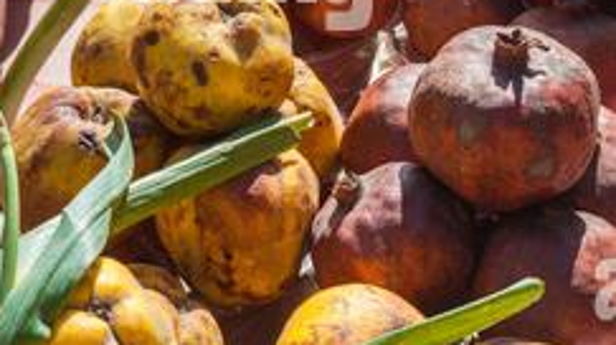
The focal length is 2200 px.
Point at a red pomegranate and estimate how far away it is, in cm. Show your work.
Position in the image: (505, 117)
Edge pixels: (411, 105), (596, 130)
Span in pixels = √((596 − 411)² + (130 − 105)²) = 187 px
Physical span ≈ 9.6 cm
Distance = focal length × physical span / span in pixels = 2200 × 9.6 / 187 = 112.9 cm
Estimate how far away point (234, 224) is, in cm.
113.8
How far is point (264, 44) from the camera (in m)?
1.152
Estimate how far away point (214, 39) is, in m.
1.147
